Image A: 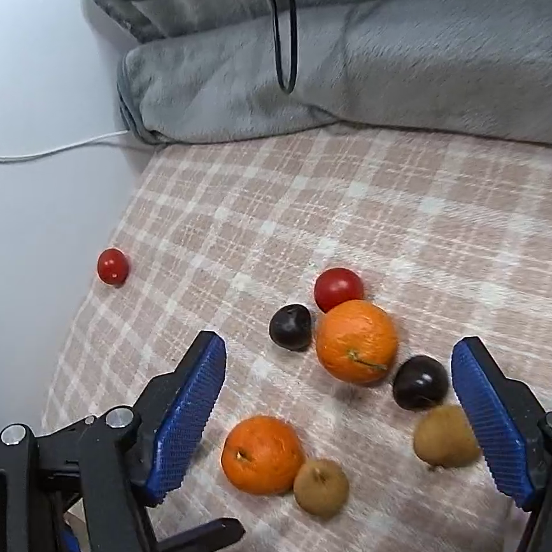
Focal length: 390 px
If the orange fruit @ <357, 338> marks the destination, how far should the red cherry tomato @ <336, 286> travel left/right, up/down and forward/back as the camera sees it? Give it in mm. right by 9, then down by 18, then back by 29
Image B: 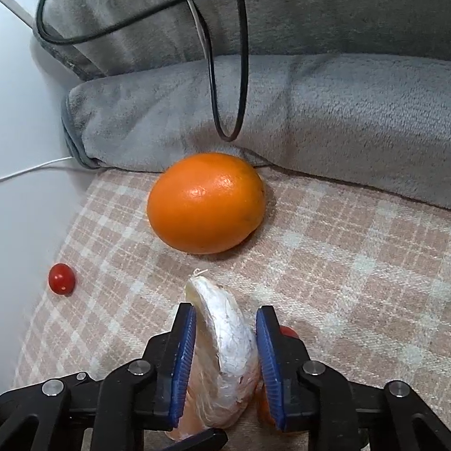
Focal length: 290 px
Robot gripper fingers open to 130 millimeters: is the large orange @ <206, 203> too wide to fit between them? no
